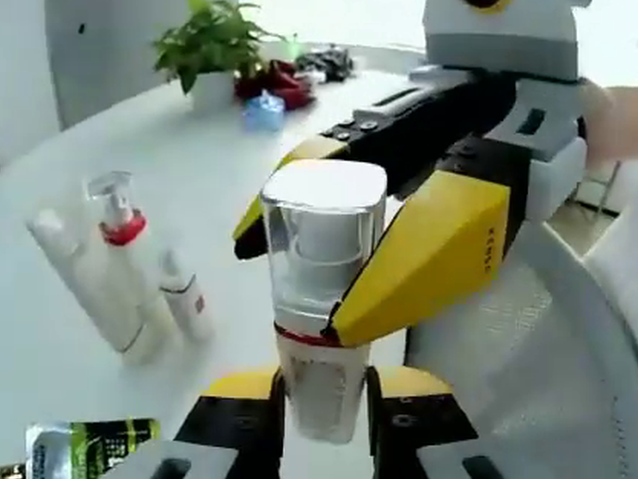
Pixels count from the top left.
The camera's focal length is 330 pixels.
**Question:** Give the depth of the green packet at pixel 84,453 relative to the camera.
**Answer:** ~18 cm

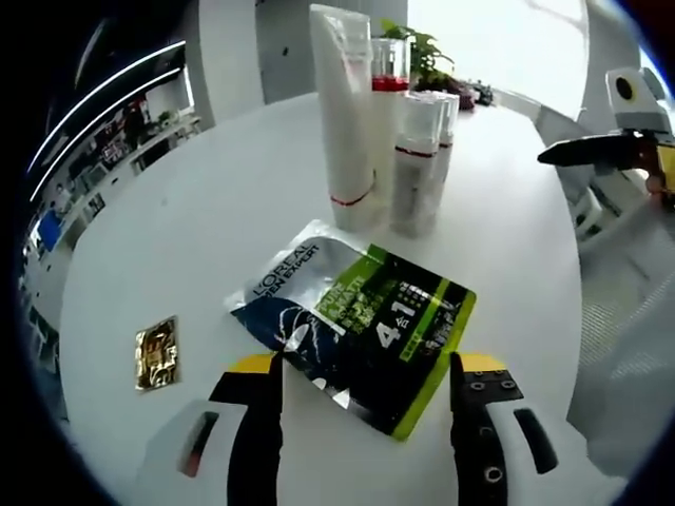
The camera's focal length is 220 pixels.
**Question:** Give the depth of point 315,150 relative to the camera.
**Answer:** ~34 cm

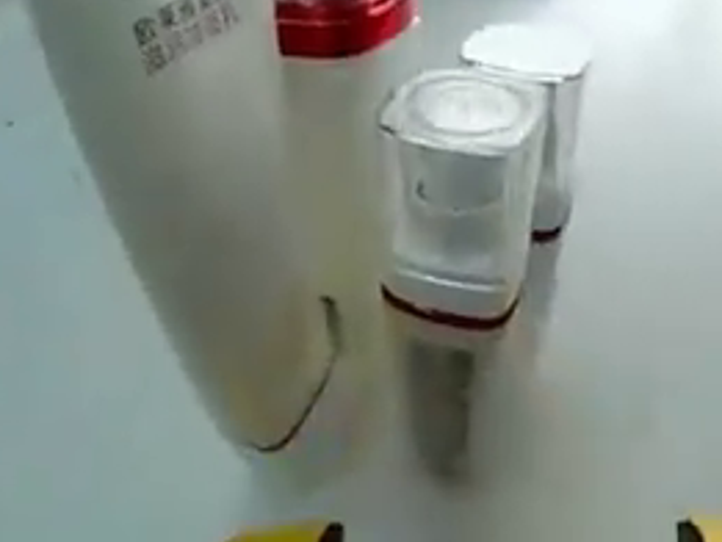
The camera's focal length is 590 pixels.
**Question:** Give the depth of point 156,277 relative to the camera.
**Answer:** ~11 cm

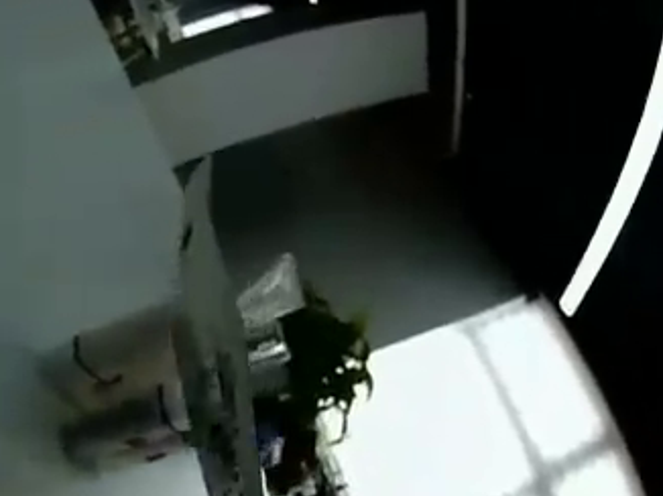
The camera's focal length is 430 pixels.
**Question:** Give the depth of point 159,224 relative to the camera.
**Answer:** ~77 cm

